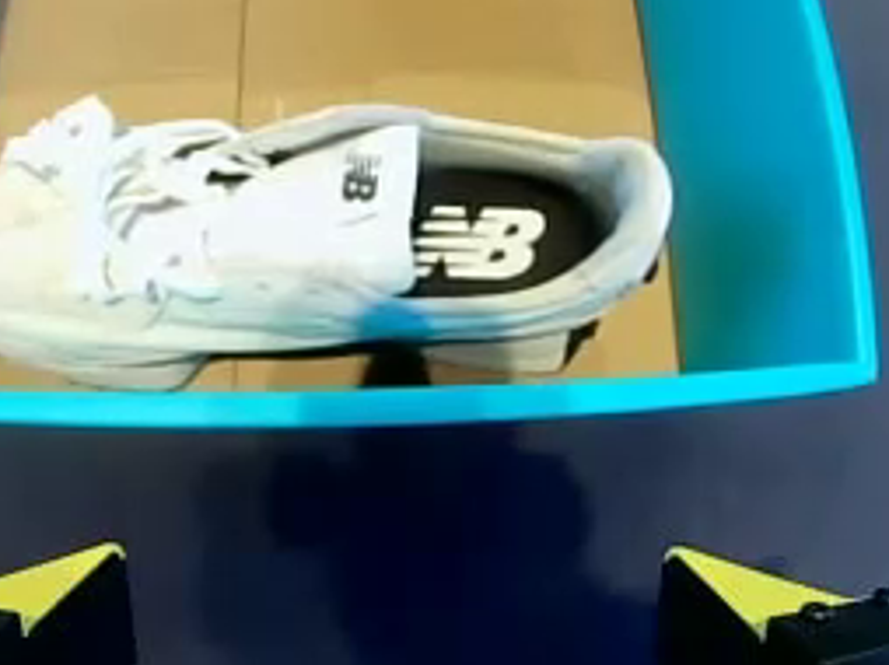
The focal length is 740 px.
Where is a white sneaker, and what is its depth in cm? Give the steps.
Location: (113, 253)
Endpoints: (294, 352), (300, 121)
Apparent span = sqrt((300 - 294)^2 + (352 - 121)^2) = 231 px
True span ≈ 7.6 cm
Distance from the camera = focal length * true span / apparent span = 740 * 7.6 / 231 = 24.3 cm
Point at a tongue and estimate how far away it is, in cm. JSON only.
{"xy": [323, 211], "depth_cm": 21.7}
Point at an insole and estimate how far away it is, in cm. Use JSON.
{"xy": [495, 236], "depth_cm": 28.8}
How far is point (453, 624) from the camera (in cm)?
31.5
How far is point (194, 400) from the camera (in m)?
0.18
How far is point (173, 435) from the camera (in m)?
0.32
